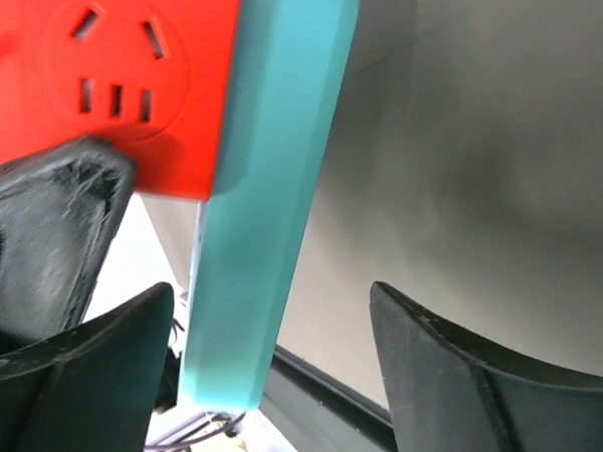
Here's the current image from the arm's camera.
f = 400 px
Question: Need depth of the red plug at 112,80 from the camera. (Unit: inches) A rough figure will do. Answer in JSON.
Answer: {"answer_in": 3}

Question: If the gripper were to line up with the red plug at 112,80, would it shift left or right? Answer in JSON.
Answer: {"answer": "left"}

Question: Does the teal strip at 262,212 lie closer than 1.3 inches to the tips of the claw? Answer in JSON.
Answer: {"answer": false}

